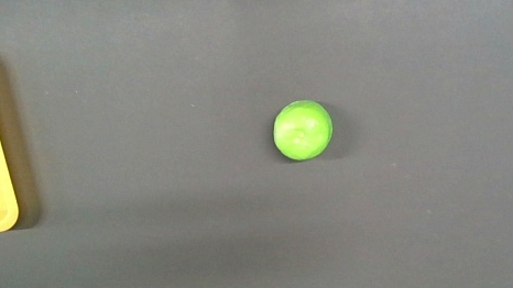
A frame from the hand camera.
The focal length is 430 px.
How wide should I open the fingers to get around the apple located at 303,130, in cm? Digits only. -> 7.6
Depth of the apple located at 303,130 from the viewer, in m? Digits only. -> 0.513
